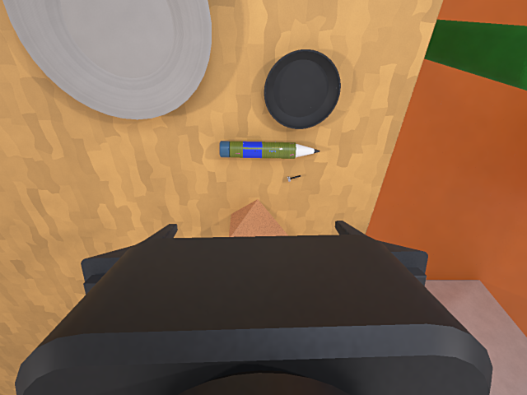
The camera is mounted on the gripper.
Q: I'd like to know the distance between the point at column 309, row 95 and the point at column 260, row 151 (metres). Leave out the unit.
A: 0.078
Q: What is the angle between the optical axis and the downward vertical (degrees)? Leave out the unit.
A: 35
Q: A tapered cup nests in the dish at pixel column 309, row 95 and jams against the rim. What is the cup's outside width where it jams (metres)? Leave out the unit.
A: 0.074
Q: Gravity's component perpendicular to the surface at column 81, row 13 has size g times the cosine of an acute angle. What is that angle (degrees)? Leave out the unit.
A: 0
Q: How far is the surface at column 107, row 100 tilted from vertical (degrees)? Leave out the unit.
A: 67
